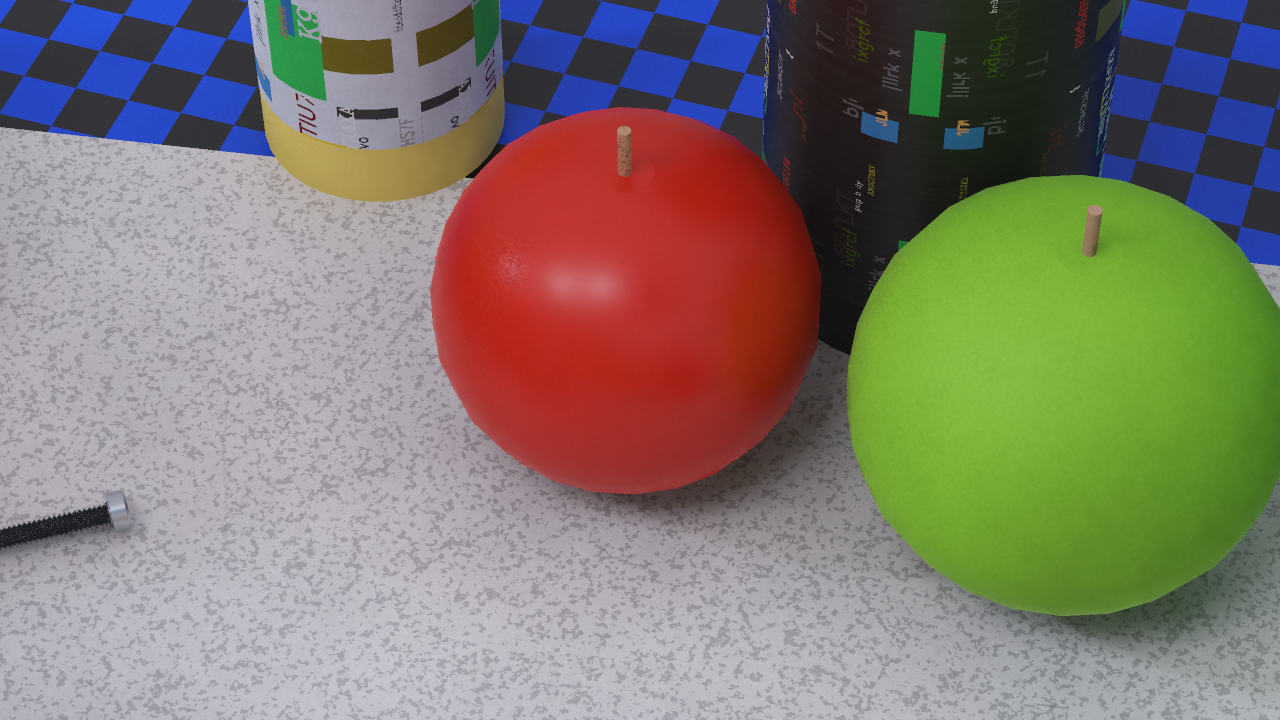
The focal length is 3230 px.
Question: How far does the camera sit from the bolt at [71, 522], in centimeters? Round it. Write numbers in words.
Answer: sixty centimetres

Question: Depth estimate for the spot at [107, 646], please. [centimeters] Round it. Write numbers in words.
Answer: fifty-nine centimetres

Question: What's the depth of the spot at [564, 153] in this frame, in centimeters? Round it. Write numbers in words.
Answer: fifty-eight centimetres

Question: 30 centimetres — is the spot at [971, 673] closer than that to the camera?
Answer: no

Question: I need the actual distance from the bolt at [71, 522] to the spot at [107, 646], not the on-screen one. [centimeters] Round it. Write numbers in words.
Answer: three centimetres

